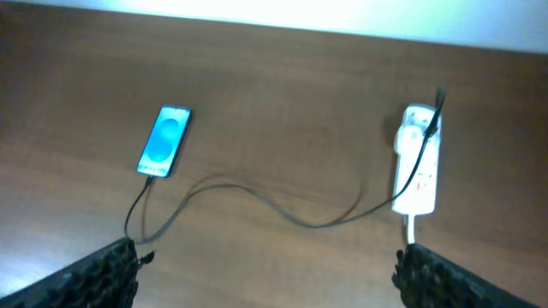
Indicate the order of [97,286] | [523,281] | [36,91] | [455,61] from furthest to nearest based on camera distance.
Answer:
[36,91] > [455,61] > [523,281] > [97,286]

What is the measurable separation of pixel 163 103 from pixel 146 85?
0.072 m

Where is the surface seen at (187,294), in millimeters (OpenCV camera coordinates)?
(-147, 248, 483)

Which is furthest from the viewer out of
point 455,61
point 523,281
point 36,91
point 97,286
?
point 36,91

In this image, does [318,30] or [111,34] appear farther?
[111,34]

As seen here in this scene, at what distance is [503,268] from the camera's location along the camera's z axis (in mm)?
448

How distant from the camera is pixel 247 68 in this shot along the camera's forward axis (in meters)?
0.652

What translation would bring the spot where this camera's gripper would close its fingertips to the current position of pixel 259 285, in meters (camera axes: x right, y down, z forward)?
(-0.020, 0.193, 0.382)

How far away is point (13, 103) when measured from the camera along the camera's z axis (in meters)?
0.686

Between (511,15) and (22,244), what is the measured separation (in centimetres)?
105.7

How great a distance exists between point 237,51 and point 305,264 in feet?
1.642

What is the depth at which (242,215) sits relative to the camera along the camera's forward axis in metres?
0.524

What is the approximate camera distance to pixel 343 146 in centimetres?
55.4

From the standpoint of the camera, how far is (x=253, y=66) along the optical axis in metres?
0.652

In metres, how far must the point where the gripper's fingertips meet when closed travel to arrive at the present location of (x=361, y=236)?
0.439

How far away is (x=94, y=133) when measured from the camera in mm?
629

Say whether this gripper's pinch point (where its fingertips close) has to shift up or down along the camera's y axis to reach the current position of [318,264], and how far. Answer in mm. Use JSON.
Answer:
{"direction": "down", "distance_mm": 158}

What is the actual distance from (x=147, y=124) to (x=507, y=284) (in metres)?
0.731

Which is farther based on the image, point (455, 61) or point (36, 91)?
point (36, 91)

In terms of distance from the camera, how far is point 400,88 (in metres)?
0.590

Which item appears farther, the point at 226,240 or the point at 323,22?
the point at 323,22

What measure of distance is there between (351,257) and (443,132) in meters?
0.307

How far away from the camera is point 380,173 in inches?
20.71

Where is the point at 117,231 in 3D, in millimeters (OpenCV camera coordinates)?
(-299, 153, 538)

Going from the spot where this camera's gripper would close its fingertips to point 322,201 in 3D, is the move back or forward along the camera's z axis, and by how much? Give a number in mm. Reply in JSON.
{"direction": "forward", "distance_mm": 423}

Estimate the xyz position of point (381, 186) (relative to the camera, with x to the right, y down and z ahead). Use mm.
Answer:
(205, 62, 517)

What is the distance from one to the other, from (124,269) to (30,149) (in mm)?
743
